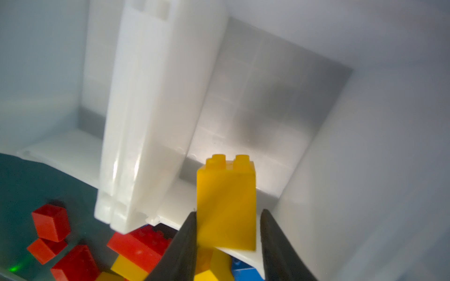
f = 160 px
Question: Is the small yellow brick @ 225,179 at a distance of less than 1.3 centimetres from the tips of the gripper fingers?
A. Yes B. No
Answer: B

